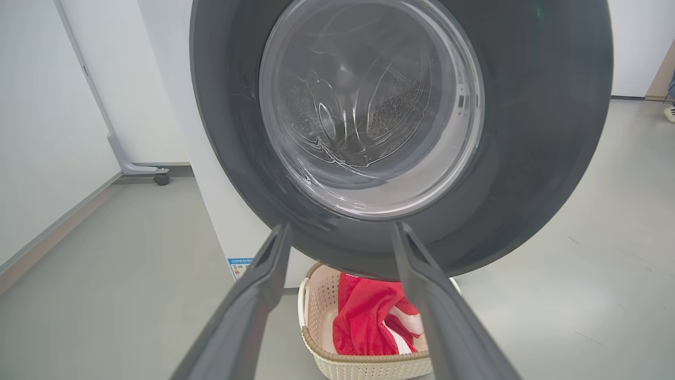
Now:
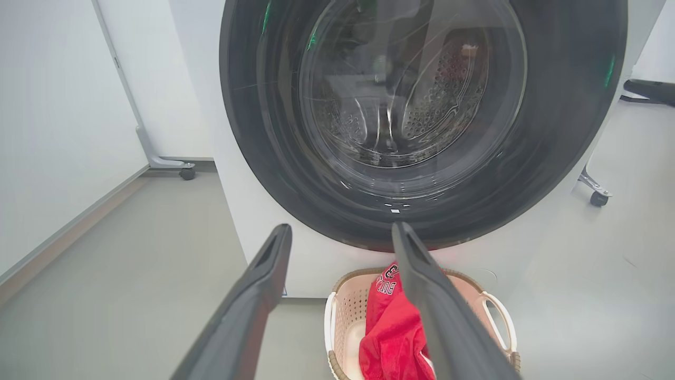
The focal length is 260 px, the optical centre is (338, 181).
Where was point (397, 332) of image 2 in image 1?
[363, 309]
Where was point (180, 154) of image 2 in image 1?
[154, 160]
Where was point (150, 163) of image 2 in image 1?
[122, 170]
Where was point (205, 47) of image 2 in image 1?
[179, 63]
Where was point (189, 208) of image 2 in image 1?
[165, 212]
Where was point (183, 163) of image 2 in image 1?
[157, 169]
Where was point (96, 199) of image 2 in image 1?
[70, 208]
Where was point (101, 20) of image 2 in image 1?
[68, 29]
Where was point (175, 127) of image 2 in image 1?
[148, 133]
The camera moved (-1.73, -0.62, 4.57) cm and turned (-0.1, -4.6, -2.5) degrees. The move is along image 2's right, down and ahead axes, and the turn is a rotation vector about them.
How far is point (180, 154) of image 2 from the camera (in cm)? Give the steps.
Same point in image 1: (154, 160)
Lens distortion: small
Without the rotation = (154, 160) rotated by (0.1, 4.6, 2.5) degrees = (185, 153)
Shift in x = 185 - 180 = 5 px, too small to triangulate
Depth: about 87.7 cm
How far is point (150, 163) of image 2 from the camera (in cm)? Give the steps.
Same point in image 1: (122, 170)
Lens distortion: too large to triangulate
Depth: about 88.1 cm
